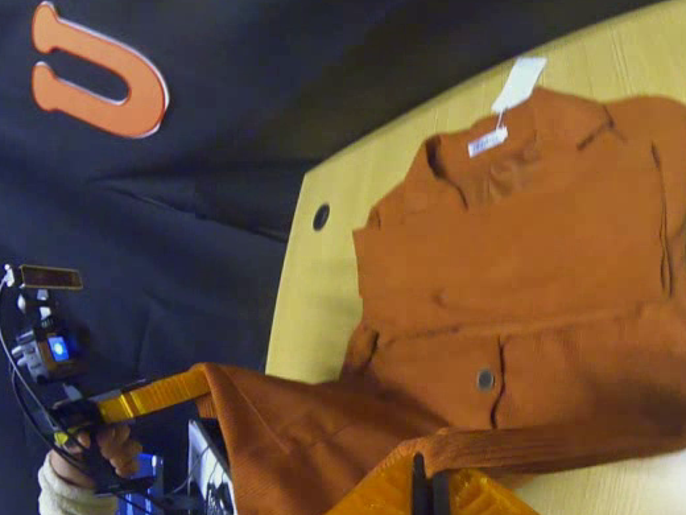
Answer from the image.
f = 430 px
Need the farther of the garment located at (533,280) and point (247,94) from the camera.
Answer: point (247,94)
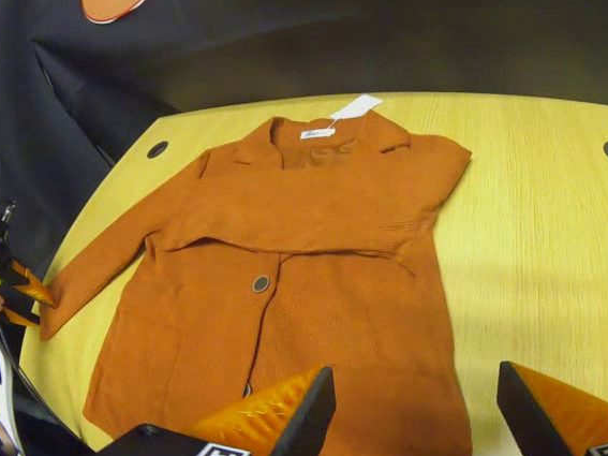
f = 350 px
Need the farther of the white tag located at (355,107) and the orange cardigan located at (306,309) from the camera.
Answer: the white tag
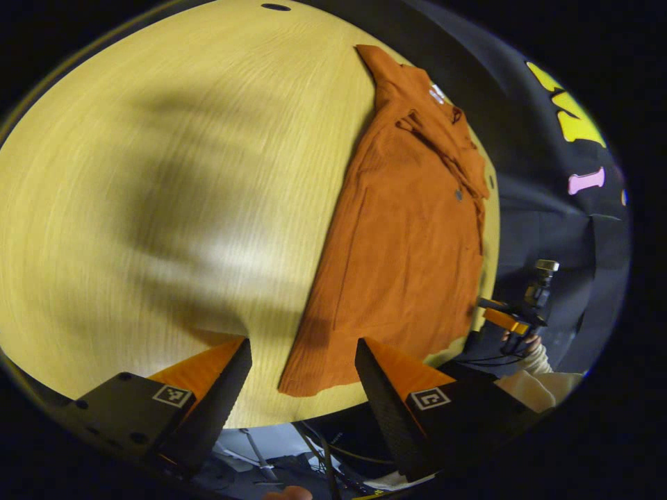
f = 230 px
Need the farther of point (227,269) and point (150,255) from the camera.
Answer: point (227,269)
